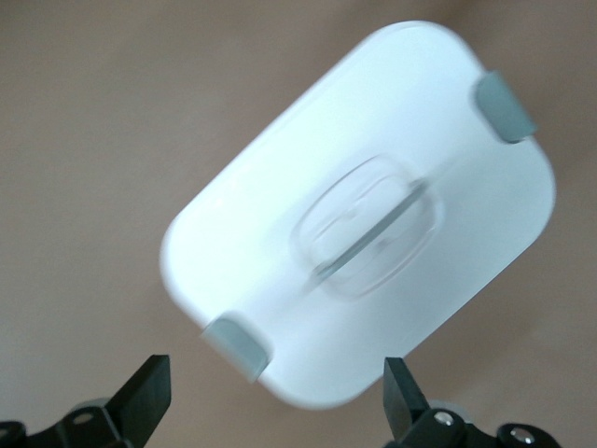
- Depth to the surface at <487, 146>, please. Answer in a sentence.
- It's about 30.9 centimeters away.
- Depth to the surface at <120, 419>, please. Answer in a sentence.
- It's about 11.2 centimeters away.
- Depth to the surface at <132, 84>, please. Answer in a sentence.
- It's about 41.6 centimeters away.
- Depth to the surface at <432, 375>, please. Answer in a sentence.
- It's about 51.1 centimeters away.
